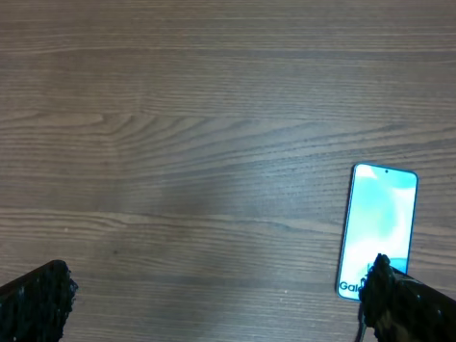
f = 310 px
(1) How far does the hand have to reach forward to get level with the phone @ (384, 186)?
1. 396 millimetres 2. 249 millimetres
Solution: 2. 249 millimetres
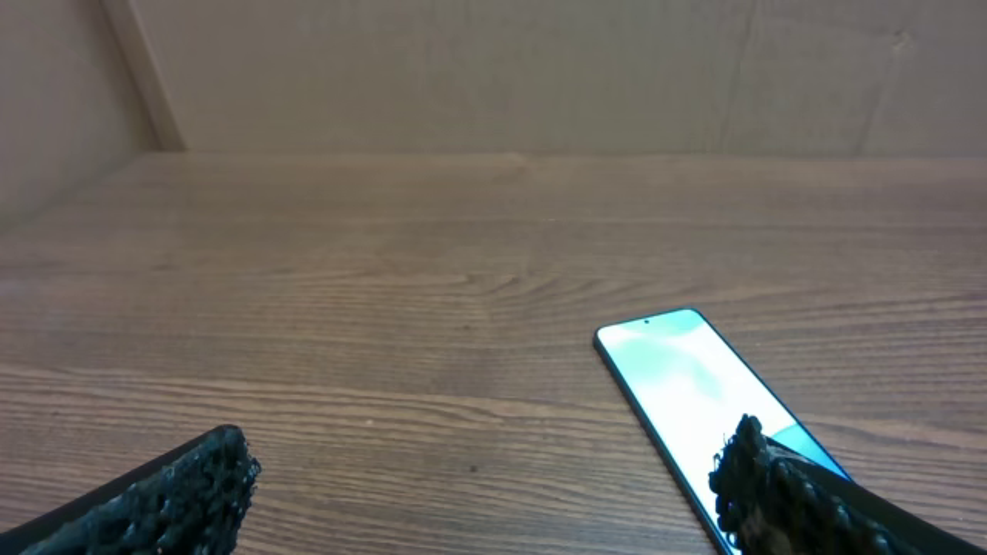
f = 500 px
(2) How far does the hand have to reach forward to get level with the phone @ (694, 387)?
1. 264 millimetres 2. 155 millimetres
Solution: 2. 155 millimetres
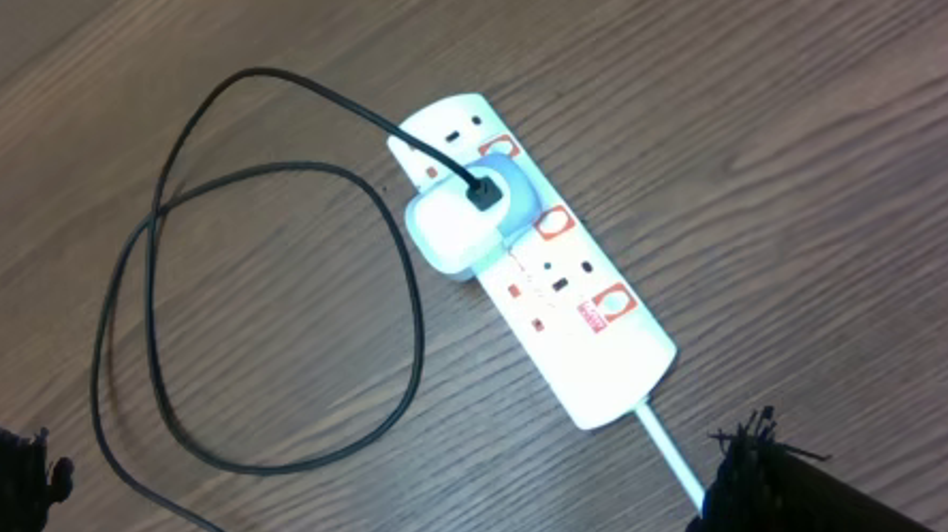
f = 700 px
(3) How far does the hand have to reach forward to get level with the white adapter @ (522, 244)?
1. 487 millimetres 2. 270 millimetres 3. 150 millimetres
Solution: 2. 270 millimetres
